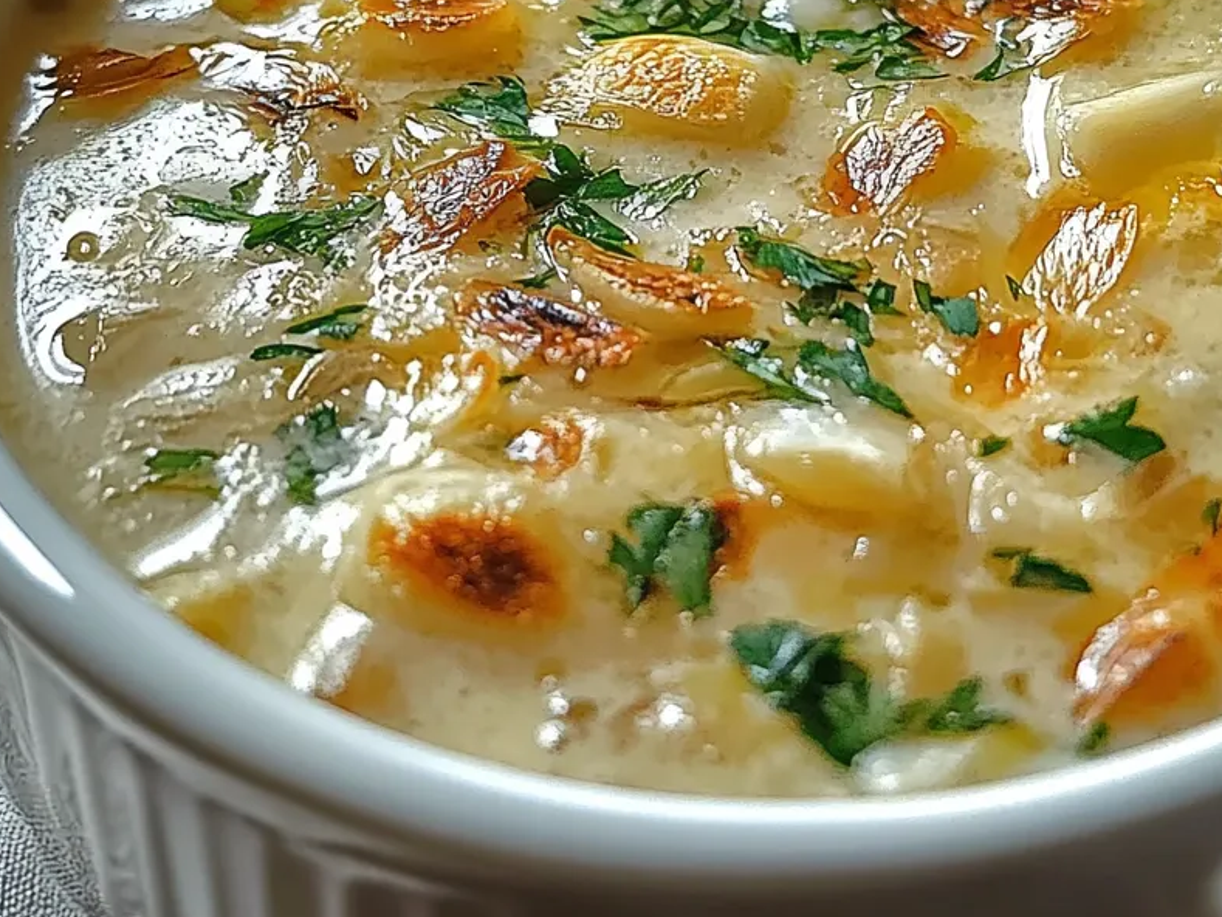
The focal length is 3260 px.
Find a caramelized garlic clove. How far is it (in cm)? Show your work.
Pixel: (676, 90)
Endpoints: (555, 81), (787, 96)
Size in the image = √((787 − 555)² + (96 − 81)²) = 232 px
Real size ≈ 1.8 cm
Distance = focal length × real size / size in the image = 3260 × 1.8 / 232 = 25.3 cm
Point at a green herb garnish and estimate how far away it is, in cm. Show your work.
Pixel: (843, 693)
Endpoints: (730, 643), (1005, 722)
Size in the image = √((1005 − 730)² + (722 − 643)²) = 286 px
Real size ≈ 1.9 cm
Distance = focal length × real size / size in the image = 3260 × 1.9 / 286 = 21.7 cm
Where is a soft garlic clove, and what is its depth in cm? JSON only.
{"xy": [1173, 121], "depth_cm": 24.9}
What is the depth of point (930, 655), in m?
0.218
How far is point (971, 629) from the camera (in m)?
0.220
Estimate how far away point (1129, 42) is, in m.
0.262
